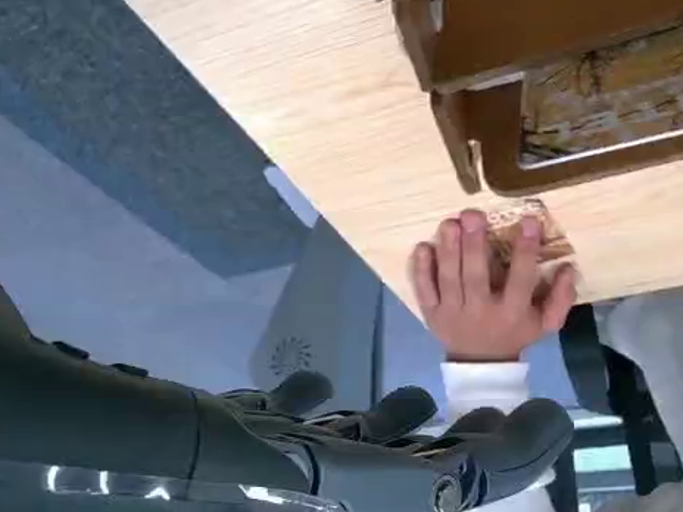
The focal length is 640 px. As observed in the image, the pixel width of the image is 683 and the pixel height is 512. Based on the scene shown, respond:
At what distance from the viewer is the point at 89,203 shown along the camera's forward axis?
164.6 centimetres

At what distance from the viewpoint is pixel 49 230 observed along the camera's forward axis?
5.721ft

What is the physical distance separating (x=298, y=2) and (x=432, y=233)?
0.673ft

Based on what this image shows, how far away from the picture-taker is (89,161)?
150.5 centimetres

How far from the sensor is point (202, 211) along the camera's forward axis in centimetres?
165.1

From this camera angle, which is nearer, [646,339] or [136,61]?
[646,339]

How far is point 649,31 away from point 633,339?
702 mm

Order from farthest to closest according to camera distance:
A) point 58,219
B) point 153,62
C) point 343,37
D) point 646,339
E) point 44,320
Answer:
point 44,320, point 58,219, point 153,62, point 646,339, point 343,37

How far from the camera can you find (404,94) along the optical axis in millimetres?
337

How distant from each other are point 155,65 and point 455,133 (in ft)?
3.930

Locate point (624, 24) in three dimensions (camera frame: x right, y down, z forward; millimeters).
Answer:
(70, -57, 150)

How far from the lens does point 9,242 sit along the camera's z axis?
71.11 inches

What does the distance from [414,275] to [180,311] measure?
5.673 ft

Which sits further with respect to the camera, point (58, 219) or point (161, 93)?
point (58, 219)

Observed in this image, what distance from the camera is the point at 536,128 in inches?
5.31

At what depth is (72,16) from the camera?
1187 millimetres

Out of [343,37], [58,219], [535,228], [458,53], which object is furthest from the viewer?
[58,219]

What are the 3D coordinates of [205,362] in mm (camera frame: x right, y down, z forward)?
(-507, 404, 2457)

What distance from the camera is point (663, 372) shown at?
0.704 meters

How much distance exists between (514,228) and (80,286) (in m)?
1.792

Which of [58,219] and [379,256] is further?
[58,219]

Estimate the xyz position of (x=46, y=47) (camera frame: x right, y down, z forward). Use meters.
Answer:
(-0.550, -0.391, 1.246)

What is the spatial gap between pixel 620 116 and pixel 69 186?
5.355ft
